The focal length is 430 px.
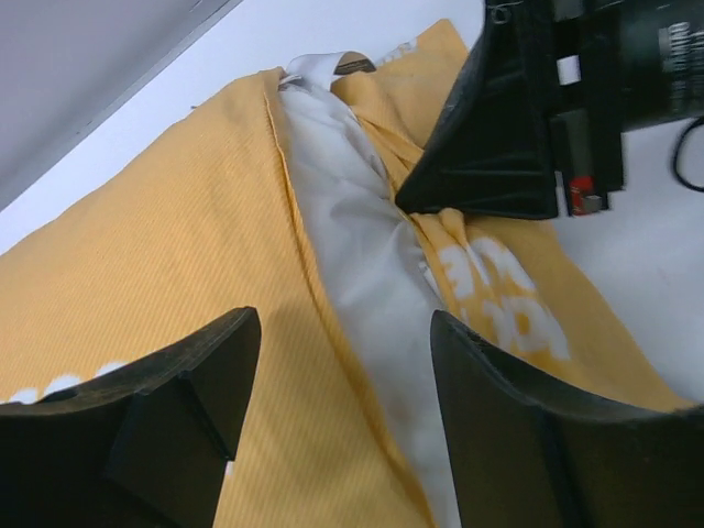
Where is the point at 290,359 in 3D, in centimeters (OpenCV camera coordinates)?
(-2.6, 3.6, 16.9)

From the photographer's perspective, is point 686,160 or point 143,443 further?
point 686,160

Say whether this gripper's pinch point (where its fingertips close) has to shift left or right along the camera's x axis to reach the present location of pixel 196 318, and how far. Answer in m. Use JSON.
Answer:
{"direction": "left", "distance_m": 0.064}

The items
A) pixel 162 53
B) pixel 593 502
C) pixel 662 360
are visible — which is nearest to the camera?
pixel 593 502

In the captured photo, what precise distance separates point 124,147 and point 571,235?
50.5 centimetres

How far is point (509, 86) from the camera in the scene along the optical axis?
154mm

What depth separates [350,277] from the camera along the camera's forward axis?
0.18 metres

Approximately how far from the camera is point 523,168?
18.4cm

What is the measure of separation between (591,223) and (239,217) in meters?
0.31

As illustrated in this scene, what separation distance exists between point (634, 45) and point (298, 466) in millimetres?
181

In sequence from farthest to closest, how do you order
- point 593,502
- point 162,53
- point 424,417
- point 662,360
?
point 162,53
point 662,360
point 424,417
point 593,502

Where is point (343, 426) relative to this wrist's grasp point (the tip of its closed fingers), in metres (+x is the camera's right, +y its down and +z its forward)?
(0.000, 0.043, 0.013)

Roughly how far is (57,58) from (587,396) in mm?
601

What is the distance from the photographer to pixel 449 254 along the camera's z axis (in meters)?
0.20

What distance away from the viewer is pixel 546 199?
7.31 inches

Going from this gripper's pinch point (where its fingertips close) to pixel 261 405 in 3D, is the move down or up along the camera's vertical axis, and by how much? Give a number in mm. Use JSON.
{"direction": "down", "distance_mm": 36}

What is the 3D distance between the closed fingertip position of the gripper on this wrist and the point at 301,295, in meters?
0.03

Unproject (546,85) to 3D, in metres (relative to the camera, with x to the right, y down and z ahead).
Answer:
(0.064, -0.062, 0.144)

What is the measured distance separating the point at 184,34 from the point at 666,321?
585mm

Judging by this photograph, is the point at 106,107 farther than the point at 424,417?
Yes

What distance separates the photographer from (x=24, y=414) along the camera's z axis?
0.04 metres

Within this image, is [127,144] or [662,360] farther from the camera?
[127,144]

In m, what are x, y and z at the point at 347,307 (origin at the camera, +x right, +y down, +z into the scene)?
(-0.004, 0.016, 0.177)

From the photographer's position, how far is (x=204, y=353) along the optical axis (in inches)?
3.86

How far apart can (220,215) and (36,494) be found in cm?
15.6

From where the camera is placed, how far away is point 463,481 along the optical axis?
97 millimetres

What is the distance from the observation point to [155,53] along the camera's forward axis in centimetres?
51.7
